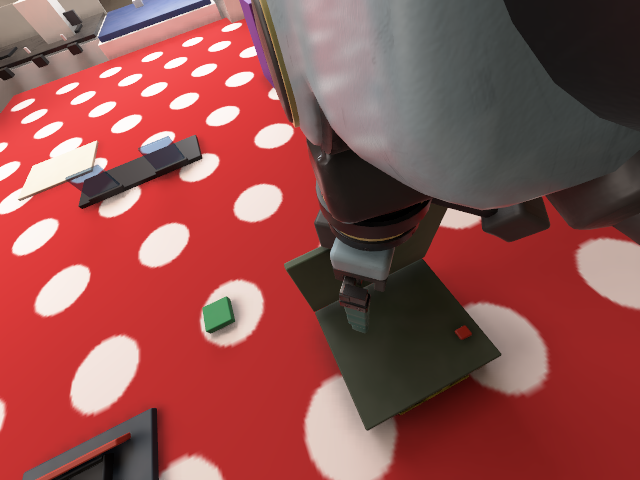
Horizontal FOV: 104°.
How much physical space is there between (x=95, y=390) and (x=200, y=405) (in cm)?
18.7

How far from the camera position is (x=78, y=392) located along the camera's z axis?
39.3cm

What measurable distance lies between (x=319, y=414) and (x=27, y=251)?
0.790 meters

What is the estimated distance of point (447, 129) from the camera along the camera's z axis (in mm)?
20

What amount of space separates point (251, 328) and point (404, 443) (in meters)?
0.255

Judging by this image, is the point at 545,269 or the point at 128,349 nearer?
the point at 545,269

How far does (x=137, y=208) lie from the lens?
0.622 m

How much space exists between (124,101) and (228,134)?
2.136 ft

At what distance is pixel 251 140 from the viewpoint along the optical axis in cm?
69.9

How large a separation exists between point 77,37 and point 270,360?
7.063ft

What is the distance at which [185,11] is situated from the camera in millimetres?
1380

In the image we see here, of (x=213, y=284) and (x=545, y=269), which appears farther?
(x=213, y=284)

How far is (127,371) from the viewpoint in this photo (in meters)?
0.398

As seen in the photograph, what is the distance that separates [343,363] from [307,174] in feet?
1.368

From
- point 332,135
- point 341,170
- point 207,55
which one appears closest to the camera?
point 332,135

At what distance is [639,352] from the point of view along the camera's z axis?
0.301 metres

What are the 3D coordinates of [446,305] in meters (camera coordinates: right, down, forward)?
(0.158, 0.082, 0.311)

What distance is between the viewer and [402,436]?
0.972 ft

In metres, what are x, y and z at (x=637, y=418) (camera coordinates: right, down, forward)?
(0.345, 0.194, 0.271)

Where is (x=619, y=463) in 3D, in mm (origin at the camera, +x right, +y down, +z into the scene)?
(307, 229, 255)

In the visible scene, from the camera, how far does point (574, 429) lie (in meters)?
0.274

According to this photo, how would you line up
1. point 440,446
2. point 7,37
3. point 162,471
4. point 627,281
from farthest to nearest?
point 7,37 → point 627,281 → point 162,471 → point 440,446

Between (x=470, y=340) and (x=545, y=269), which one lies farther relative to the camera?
(x=545, y=269)
